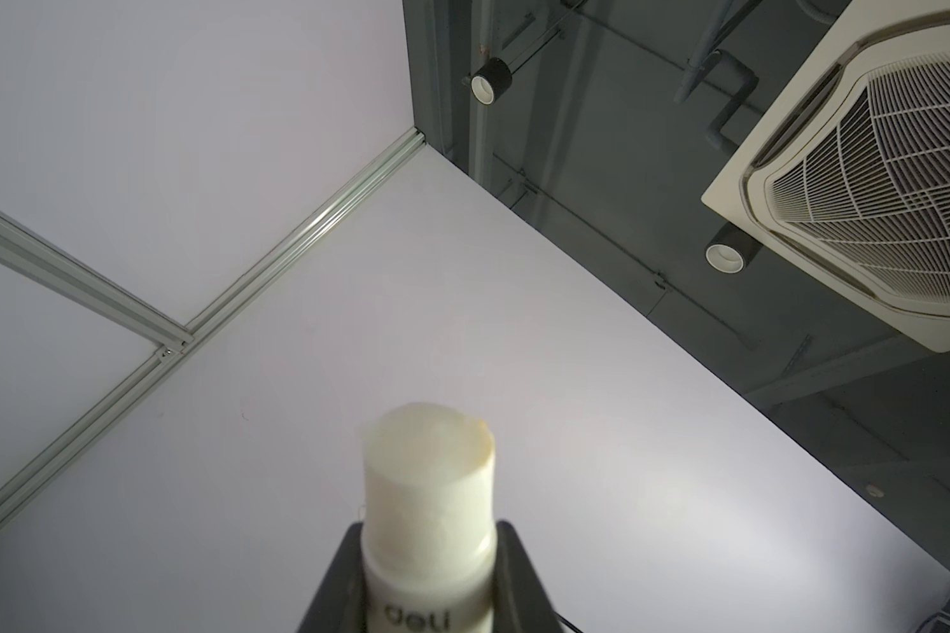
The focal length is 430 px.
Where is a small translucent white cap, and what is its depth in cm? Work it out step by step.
Pixel: (412, 544)
Edges: (365, 492), (491, 489)
Apparent size = sqrt((491 - 365)^2 + (492 - 489)^2) = 126 px
True size ≈ 2.1 cm
Depth = focal length * true size / apparent size = 430 * 2.1 / 126 = 7.2 cm
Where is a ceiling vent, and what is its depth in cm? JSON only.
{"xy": [891, 173], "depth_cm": 129.5}
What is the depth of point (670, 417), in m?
0.647
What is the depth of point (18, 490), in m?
0.648
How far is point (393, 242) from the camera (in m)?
0.786
